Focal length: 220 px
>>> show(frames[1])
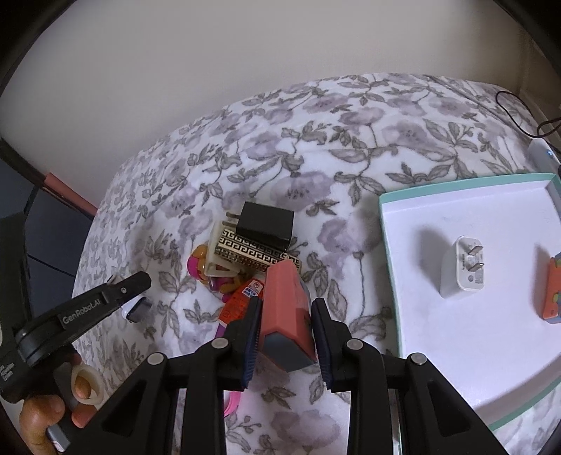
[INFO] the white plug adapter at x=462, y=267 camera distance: 113 millimeters.
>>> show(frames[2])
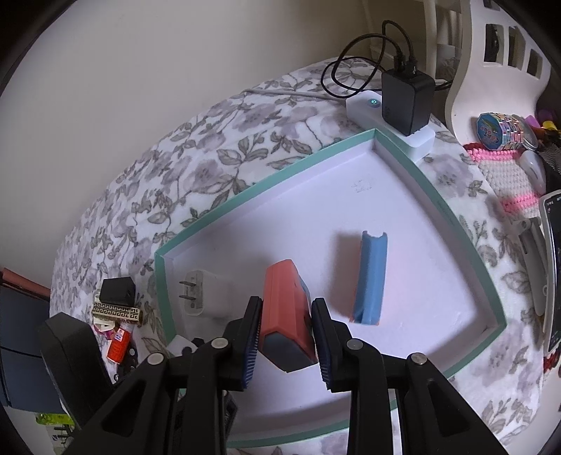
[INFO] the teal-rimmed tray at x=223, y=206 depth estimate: 216 millimeters.
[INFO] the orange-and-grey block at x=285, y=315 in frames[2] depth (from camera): 97 millimeters.
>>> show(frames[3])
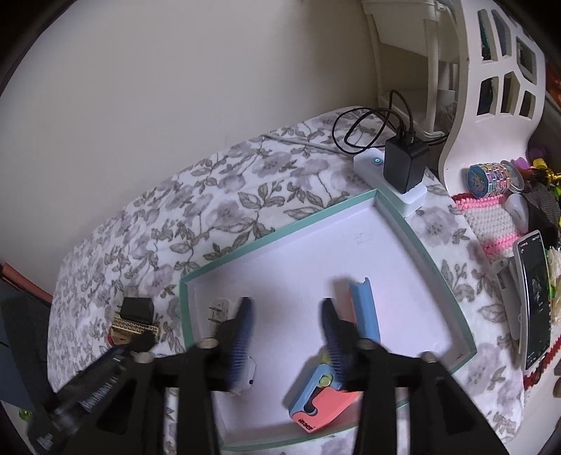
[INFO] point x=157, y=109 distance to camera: 350 millimeters.
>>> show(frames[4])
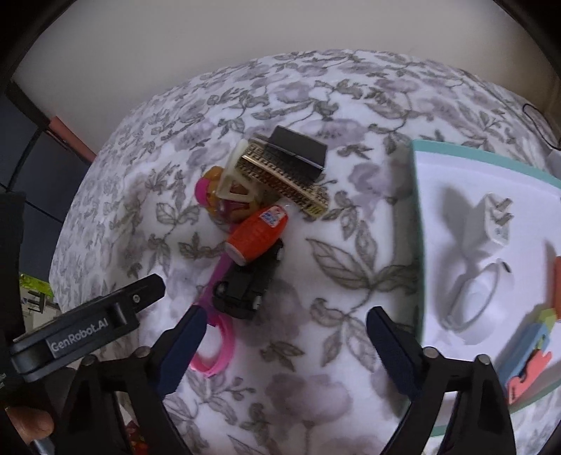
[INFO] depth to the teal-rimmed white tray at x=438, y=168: 158 millimeters.
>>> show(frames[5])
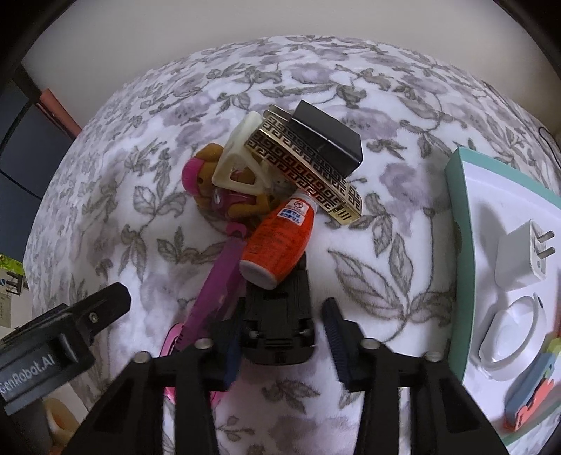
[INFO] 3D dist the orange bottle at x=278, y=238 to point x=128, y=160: 248 millimeters.
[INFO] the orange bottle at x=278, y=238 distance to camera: 105 millimeters.
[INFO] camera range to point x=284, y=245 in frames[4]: 180 millimeters.
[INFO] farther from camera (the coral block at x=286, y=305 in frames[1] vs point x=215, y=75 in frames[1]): Point x=215, y=75 in frames[1].
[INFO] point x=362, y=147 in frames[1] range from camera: 233 millimeters.
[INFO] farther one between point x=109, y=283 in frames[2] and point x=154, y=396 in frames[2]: Point x=109, y=283 in frames[2].
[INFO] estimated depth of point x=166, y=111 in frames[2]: 352 millimeters.
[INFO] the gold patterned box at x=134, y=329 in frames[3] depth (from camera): 246 millimeters.
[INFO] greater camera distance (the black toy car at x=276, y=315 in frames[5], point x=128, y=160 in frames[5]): Point x=128, y=160 in frames[5].
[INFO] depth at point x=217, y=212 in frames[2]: 218 millimeters.
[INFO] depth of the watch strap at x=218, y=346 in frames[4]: 165 millimeters.
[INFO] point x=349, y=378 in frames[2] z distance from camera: 64 millimeters.
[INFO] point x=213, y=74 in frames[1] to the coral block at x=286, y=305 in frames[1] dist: 516 millimeters.
